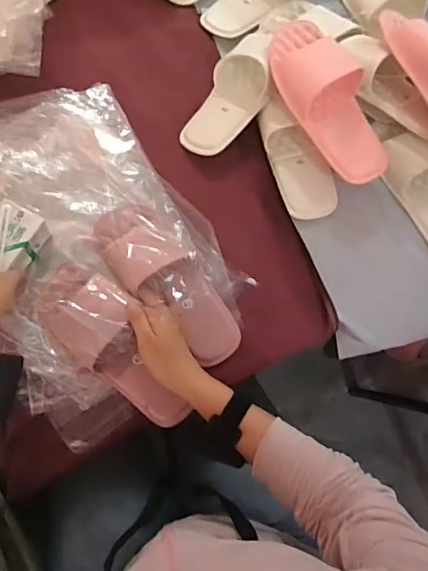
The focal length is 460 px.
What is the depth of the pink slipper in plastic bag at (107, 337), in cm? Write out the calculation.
Edge pixels: (54, 277), (182, 420)
Physical size parallel to the image plane ≈ 23.1 cm
Size in pixels = √((182 − 54)² + (420 − 277)²) = 192 px
Depth = focal length × physical size / size in pixels = 460 × 23.1 / 192 = 55.3 cm
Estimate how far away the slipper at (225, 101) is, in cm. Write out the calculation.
Edge pixels: (266, 33), (203, 155)
Physical size parallel to the image plane ≈ 19.5 cm
Size in pixels = √((266 − 203)² + (155 − 33)²) = 137 px
Depth = focal length × physical size / size in pixels = 460 × 19.5 / 137 = 65.5 cm
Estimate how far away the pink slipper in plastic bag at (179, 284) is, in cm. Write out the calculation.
Edge pixels: (104, 214), (238, 347)
Physical size parallel to the image plane ≈ 23.8 cm
Size in pixels = √((238 − 104)² + (347 − 214)²) = 189 px
Depth = focal length × physical size / size in pixels = 460 × 23.8 / 189 = 57.9 cm
